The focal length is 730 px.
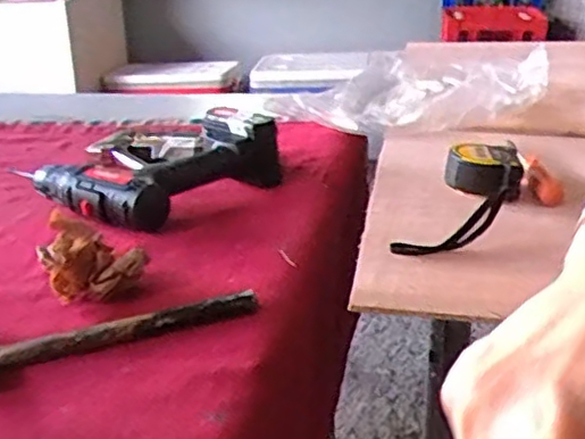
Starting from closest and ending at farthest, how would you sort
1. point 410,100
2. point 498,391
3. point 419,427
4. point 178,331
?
point 498,391
point 178,331
point 410,100
point 419,427

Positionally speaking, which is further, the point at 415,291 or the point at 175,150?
the point at 175,150

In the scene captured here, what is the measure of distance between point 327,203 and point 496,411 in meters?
0.543

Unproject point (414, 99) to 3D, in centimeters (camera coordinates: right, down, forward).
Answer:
(16.8, -16.6, 101.7)

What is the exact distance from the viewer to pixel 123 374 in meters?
0.468

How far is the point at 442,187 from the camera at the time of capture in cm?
69.7

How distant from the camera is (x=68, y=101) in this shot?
51.93 inches

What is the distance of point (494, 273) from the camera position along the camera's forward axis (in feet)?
1.815

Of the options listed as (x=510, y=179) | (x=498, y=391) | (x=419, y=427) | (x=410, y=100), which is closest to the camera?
(x=498, y=391)

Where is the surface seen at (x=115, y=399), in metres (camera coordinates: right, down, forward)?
(-0.109, 0.111, 0.442)

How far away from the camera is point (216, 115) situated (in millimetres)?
795

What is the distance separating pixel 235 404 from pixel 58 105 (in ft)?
3.078

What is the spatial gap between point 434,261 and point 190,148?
1.299 feet

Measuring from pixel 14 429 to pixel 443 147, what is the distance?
527mm

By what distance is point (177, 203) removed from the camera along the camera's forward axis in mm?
704

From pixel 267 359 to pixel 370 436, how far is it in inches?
43.97

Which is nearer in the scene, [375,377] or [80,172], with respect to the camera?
[80,172]

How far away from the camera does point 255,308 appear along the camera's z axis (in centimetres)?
53.4

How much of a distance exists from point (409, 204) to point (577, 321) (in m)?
0.445

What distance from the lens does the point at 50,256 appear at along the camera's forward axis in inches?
21.93

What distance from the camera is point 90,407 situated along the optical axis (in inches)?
17.23

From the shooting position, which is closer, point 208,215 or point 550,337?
point 550,337

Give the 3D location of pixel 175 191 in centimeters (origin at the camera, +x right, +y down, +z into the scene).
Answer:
(-11.5, -2.7, 70.9)
